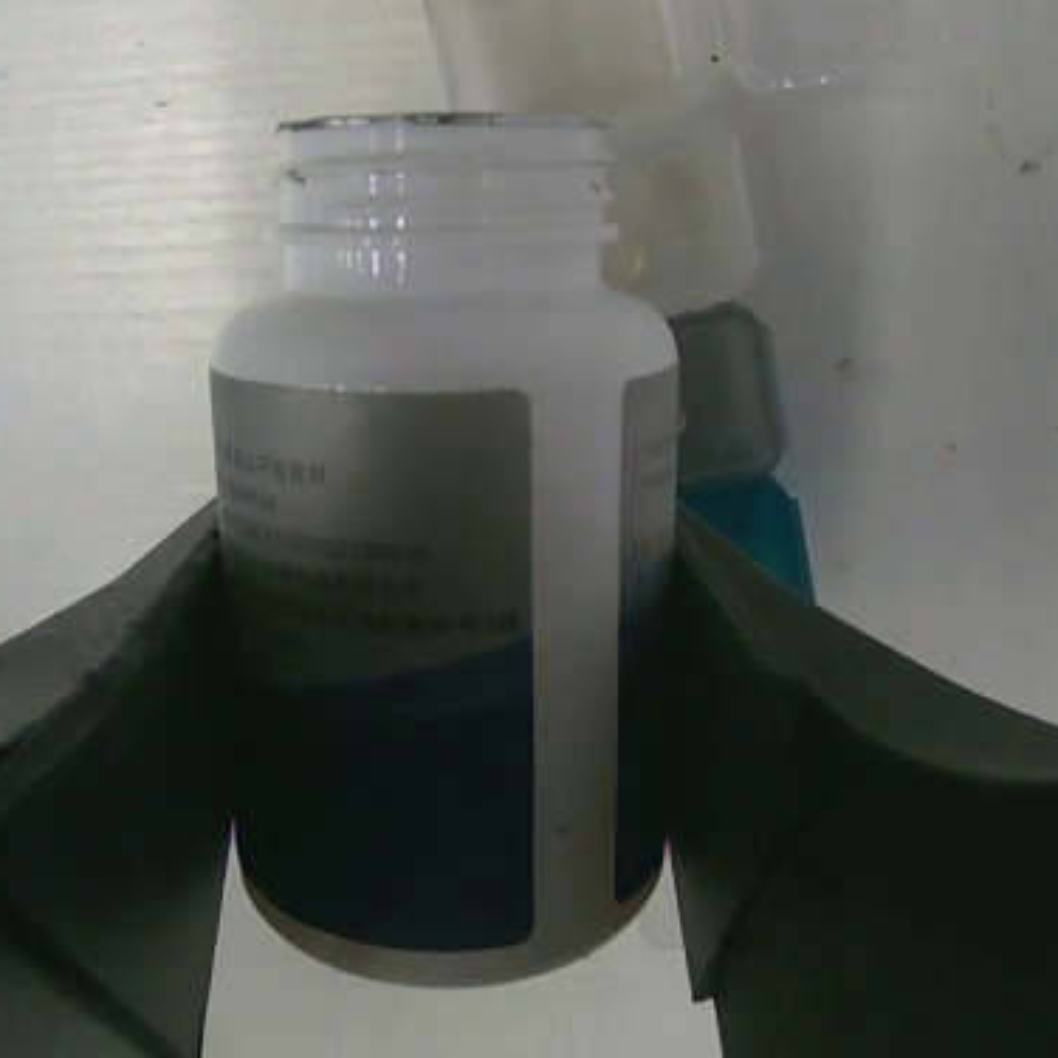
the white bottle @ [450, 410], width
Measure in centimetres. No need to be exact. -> 5
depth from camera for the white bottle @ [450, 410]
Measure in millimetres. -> 98
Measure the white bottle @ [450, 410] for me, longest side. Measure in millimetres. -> 83
